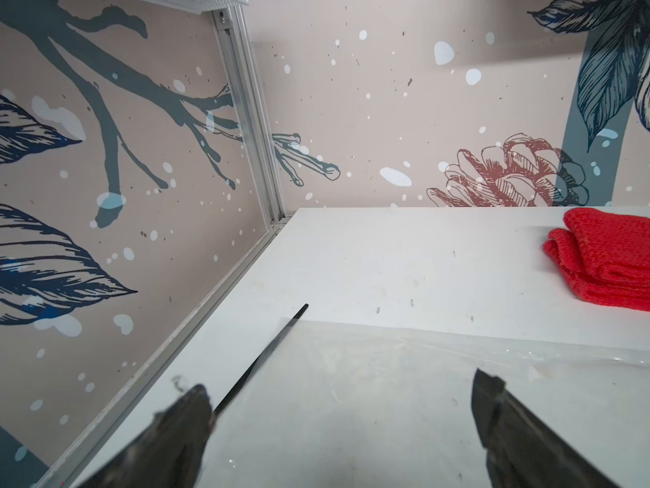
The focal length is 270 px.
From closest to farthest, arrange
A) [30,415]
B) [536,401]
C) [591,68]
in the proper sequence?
[536,401]
[30,415]
[591,68]

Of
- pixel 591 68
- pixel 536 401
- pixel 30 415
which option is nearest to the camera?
pixel 536 401

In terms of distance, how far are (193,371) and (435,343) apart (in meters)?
0.24

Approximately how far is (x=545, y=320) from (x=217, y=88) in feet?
1.82

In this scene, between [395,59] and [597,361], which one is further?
[395,59]

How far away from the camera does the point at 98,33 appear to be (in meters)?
0.31

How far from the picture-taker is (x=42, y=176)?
26.9 cm

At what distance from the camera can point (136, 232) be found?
352 millimetres

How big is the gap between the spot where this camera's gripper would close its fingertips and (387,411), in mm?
151

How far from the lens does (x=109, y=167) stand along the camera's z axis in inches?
12.63

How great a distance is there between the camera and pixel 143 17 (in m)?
0.35

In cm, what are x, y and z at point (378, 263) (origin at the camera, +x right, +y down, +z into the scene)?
(7.7, 2.6, 38.5)

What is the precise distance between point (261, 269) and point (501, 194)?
44.8 cm

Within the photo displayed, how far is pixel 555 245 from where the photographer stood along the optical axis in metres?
0.33

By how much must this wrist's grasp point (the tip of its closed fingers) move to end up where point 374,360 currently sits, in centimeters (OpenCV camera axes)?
(4.1, 5.4, 16.1)

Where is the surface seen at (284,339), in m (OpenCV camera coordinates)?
(-0.042, 0.095, 0.298)

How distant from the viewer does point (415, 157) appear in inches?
20.00

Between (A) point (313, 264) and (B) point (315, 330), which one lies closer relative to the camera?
(B) point (315, 330)

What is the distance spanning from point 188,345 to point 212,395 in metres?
0.08

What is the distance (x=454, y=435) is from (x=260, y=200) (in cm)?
51.5

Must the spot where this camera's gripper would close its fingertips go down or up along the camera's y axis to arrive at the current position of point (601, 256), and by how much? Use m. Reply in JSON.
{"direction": "up", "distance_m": 0.036}

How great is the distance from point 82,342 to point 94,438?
9.0 centimetres

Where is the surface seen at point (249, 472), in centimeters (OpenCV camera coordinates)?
(-5.3, 15.3, 20.2)

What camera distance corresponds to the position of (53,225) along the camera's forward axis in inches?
10.91

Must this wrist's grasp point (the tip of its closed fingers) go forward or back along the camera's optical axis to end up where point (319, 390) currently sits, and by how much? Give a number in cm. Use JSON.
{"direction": "forward", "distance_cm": 14.7}

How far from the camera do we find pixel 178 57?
0.40 metres

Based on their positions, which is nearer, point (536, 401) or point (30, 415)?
point (536, 401)
